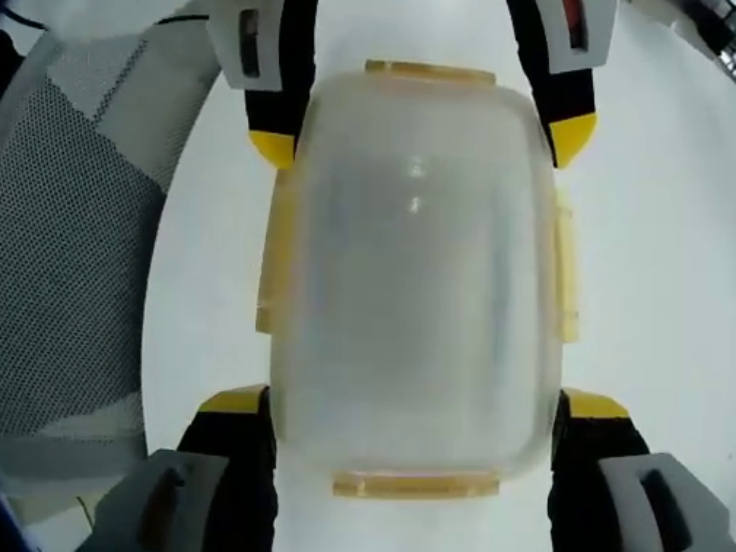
What depth would a depth sensor at the camera report for the spot at pixel [181, 371]?
=> approx. 17.8 cm
Looking at this photo, would you say the spot at pixel [532, 506] is nearer to the camera than the spot at pixel [628, 105]? Answer yes or no.
=> yes
Check if the spot at pixel [202, 159] is closer to camera than the spot at pixel [587, 18]. Answer yes or no.
=> no
does the camera sit more than 10 cm from the spot at pixel [625, 403]
Answer yes or no.
=> yes
Depth of the spot at pixel [616, 332] from the viewer?
=> approx. 15.9 cm
What's the as-the-crow-flies distance from the spot at pixel [181, 371] to the spot at pixel [628, 105]?
=> approx. 44.2 cm
